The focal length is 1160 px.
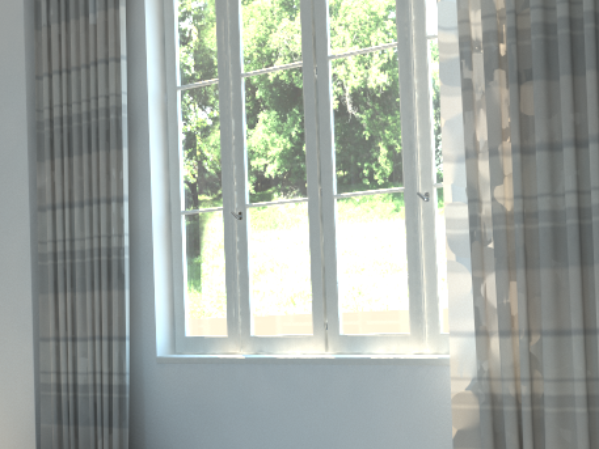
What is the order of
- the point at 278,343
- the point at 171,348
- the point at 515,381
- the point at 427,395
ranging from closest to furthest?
the point at 515,381 < the point at 427,395 < the point at 278,343 < the point at 171,348

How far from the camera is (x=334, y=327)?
16.5 feet

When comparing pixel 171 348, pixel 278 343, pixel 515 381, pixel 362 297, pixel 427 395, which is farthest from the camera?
pixel 171 348

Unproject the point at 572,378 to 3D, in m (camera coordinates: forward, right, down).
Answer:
(4.06, 0.97, 0.55)

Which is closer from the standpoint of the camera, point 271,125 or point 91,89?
point 271,125

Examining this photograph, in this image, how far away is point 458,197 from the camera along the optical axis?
14.4ft

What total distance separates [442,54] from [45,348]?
2759 millimetres

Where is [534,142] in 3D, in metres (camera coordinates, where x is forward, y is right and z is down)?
(4.20, 0.86, -0.30)

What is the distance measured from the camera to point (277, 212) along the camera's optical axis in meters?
5.26

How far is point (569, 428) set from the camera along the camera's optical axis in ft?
13.3

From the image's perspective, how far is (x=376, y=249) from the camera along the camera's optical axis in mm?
4871

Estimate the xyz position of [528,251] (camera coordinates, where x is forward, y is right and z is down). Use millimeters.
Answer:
(4186, 836, 101)

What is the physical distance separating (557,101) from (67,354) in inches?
117

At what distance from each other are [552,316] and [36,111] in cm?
318

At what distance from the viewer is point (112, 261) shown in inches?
224

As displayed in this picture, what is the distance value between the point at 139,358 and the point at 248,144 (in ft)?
3.92

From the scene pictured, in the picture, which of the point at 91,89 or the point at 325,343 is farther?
the point at 91,89

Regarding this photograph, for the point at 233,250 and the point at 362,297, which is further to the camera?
the point at 233,250

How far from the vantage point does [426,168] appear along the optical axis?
470cm

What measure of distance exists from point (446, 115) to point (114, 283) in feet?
6.68

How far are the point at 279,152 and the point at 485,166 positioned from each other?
1.22 m

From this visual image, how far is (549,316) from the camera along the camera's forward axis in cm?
407

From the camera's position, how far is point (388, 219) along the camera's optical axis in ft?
15.9
